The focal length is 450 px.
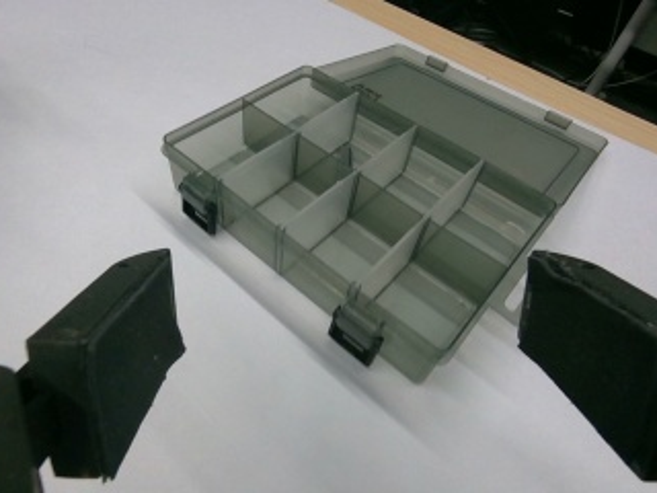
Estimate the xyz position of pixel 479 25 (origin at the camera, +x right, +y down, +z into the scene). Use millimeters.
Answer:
(607, -891, 1817)

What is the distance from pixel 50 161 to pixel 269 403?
8.76 inches

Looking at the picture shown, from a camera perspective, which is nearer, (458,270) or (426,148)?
(458,270)

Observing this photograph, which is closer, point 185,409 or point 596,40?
point 185,409

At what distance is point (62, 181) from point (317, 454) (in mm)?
231

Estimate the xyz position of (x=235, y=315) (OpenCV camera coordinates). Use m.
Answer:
(-0.050, 0.037, 0.237)

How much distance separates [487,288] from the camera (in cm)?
23.7

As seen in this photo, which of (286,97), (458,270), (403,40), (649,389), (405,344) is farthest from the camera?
(403,40)

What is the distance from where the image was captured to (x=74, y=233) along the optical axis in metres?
0.26

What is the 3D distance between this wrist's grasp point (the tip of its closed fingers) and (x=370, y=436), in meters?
0.12

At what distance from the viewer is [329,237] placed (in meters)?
0.28

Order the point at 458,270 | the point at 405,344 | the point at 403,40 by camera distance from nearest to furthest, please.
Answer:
the point at 405,344, the point at 458,270, the point at 403,40

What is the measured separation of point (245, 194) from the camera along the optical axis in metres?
0.27

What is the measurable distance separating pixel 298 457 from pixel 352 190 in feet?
0.48

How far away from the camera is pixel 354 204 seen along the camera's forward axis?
0.902 feet

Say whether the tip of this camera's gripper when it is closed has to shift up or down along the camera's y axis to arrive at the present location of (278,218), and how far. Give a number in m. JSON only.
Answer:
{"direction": "up", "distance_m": 0.024}

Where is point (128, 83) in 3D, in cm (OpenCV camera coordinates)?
(-16.4, -13.3, 35.6)

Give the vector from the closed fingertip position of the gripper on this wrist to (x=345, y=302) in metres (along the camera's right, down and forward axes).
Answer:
(0.004, 0.020, 0.099)

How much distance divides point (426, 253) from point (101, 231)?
7.55 inches

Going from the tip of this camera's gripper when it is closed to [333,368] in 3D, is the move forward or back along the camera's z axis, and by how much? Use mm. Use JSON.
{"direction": "forward", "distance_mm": 112}

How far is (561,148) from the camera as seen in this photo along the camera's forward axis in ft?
1.16

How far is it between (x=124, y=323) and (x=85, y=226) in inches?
8.74

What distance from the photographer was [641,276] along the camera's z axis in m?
0.29

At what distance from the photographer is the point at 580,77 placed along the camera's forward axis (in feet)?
5.46

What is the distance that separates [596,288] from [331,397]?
15.8cm

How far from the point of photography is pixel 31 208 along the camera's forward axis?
0.867ft

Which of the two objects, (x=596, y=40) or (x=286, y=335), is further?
(x=596, y=40)
